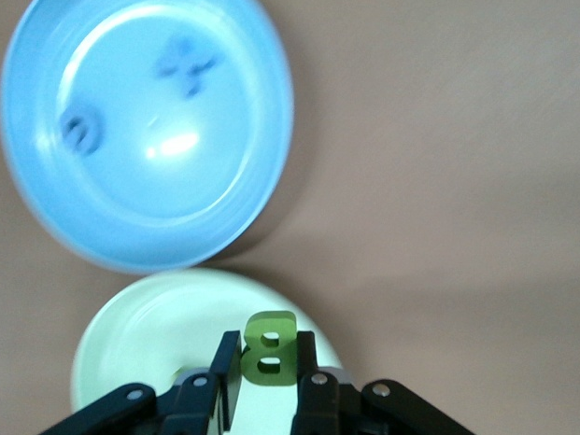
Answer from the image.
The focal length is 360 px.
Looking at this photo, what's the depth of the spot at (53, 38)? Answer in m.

0.239 m

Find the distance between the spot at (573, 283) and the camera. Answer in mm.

217 mm

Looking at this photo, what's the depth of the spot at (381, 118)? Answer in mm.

226 mm

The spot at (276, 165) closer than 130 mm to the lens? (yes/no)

no

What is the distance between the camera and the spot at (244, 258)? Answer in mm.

255 mm

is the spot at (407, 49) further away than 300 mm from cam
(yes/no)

no

